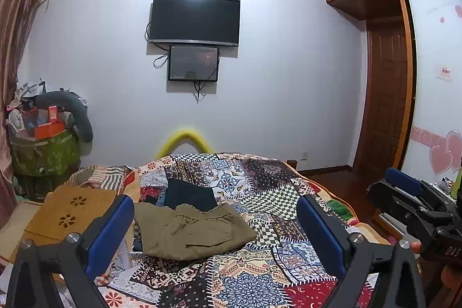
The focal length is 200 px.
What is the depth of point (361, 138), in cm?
201.6
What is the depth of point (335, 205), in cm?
63.5
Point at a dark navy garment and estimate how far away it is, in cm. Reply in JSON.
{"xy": [189, 195], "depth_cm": 68.2}
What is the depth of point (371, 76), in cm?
175.4
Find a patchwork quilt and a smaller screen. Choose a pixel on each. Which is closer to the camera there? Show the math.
Patchwork quilt: at (246, 285), depth ≈ 31.1 cm
Smaller screen: at (193, 62), depth ≈ 145.8 cm
Comparison: 31.1 < 145.8
Closer to the camera: patchwork quilt
